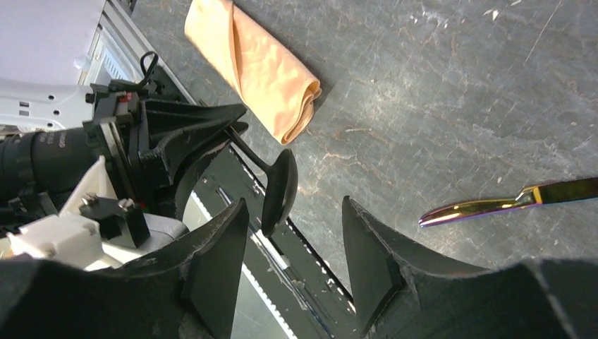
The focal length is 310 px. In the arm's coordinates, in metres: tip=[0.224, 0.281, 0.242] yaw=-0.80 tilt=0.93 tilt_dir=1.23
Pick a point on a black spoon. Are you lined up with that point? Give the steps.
Black spoon: at (281, 172)
Going straight down, the gripper lands at: (401, 169)
Offset right in the image ≈ -0.017 m
Offset up in the image ≈ 0.014 m
Image right, in the arm's axes = (cos(yaw), sin(yaw)) = (cos(-0.80), sin(-0.80)) = (0.697, -0.717)
Image up, in the arm's axes = (-sin(yaw), cos(yaw)) = (0.717, 0.697)
Move = offset right × image right + offset up × image up = -0.017 × (0.697, -0.717) + 0.014 × (0.717, 0.697) = (-0.002, 0.022) m
Target = tip + move = (0.224, 0.281) + (-0.002, 0.022) = (0.222, 0.303) m
Distance to move = √((-0.002)² + 0.022²) = 0.022 m
Lined up (within 0.02 m)? 0.022 ≥ 0.02, so no
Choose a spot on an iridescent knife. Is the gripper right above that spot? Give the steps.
Iridescent knife: at (578, 190)
Going straight down, the gripper lands at: (401, 169)
Offset right in the image ≈ 0.154 m
Offset up in the image ≈ -0.011 m
Image right, in the arm's axes = (cos(yaw), sin(yaw)) = (cos(-0.80), sin(-0.80)) = (0.697, -0.717)
Image up, in the arm's axes = (-sin(yaw), cos(yaw)) = (0.717, 0.697)
Move = offset right × image right + offset up × image up = 0.154 × (0.697, -0.717) + (-0.011) × (0.717, 0.697) = (0.099, -0.118) m
Target = tip + move = (0.224, 0.281) + (0.099, -0.118) = (0.323, 0.163) m
Distance to move = √(0.099² + (-0.118)²) = 0.154 m
Lined up (within 0.02 m)? 0.154 ≥ 0.02, so no
